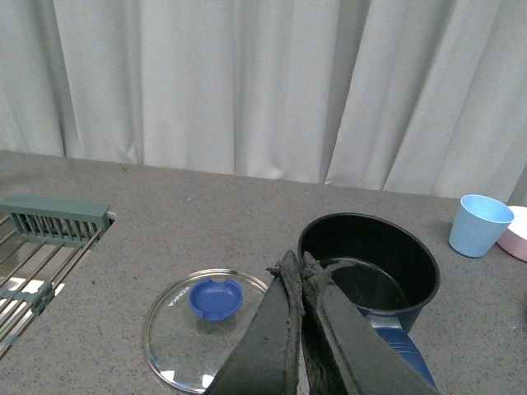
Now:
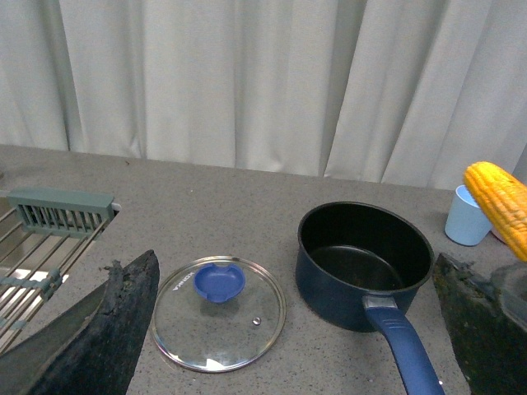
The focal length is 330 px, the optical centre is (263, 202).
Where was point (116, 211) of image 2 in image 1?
[112, 220]
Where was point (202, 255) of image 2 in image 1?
[199, 267]
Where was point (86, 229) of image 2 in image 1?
[81, 237]
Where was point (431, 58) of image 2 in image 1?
[435, 64]
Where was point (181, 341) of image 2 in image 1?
[176, 360]
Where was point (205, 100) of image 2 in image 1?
[203, 106]
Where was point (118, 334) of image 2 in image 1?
on the gripper
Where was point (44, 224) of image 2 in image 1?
[38, 232]
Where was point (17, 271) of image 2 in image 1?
[12, 279]
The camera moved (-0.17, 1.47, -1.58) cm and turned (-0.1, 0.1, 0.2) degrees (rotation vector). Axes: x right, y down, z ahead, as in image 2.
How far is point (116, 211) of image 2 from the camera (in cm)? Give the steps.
In image 1: (112, 220)
Lens distortion: small
Corrected for the turn = (112, 220) rotated by (0.1, -0.1, -0.2) degrees = (111, 220)
Disparity in y = 220 - 211 = 9 px, too small to triangulate
Estimated depth ≈ 61.4 cm
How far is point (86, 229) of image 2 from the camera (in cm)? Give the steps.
In image 1: (81, 237)
Lens distortion: small
Corrected for the turn = (81, 237) rotated by (0.1, -0.1, -0.2) degrees = (80, 237)
Disparity in y = 237 - 229 = 8 px, too small to triangulate
Estimated depth ≈ 62.6 cm
